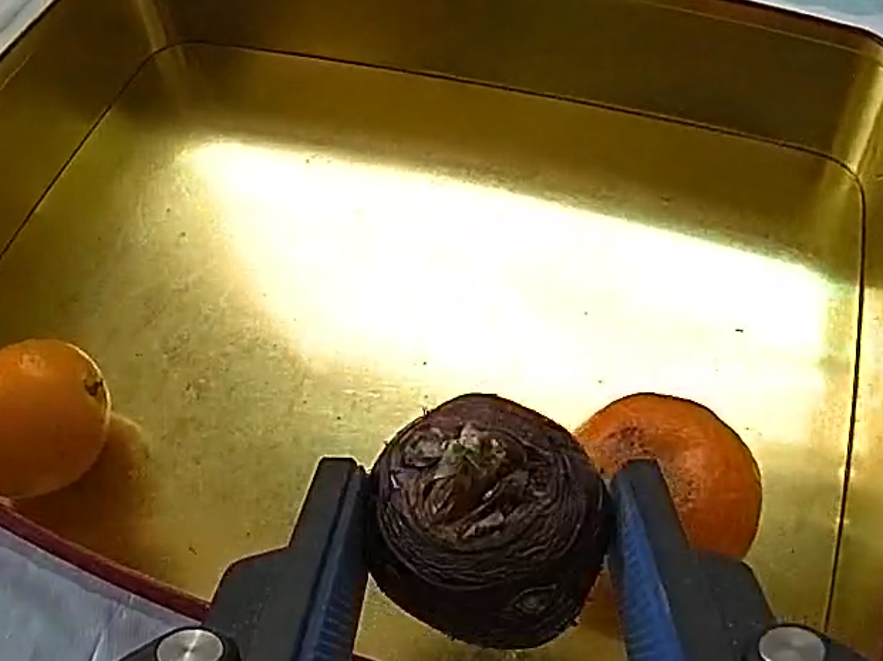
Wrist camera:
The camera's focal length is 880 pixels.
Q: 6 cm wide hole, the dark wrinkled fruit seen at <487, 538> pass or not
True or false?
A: true
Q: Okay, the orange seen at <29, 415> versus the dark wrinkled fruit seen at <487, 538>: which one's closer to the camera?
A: the dark wrinkled fruit
